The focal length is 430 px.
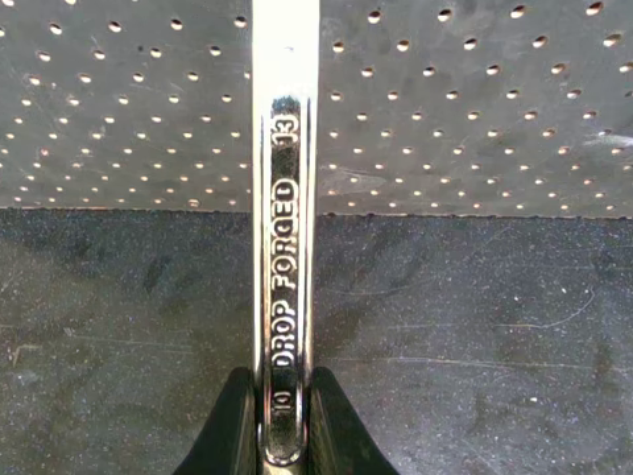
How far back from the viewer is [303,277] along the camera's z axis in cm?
8.4

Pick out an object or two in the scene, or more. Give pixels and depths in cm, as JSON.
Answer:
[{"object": "pegboard", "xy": [491, 106], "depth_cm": 20.6}, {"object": "wrench shaft", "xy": [282, 198], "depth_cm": 8.0}]

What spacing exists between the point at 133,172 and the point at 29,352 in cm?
13.4

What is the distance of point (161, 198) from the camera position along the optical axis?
0.918 feet

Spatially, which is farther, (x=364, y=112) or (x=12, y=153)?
(x=12, y=153)

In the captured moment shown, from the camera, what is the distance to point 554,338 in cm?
25.8

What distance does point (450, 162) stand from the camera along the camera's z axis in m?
0.242

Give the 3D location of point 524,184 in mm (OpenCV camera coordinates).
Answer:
(118, -31, 258)

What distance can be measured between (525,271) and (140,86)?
242 millimetres

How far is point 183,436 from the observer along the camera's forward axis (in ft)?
0.771

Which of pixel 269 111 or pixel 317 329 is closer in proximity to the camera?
pixel 269 111

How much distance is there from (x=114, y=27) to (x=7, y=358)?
8.53 inches

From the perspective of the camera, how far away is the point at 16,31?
16.7cm

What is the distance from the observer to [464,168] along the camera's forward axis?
0.246m

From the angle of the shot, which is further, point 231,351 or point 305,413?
point 231,351

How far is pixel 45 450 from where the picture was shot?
0.230 meters

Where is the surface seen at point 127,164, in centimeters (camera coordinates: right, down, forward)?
(-11.4, -4.4, 24.6)

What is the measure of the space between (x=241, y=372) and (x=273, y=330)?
0.017 metres
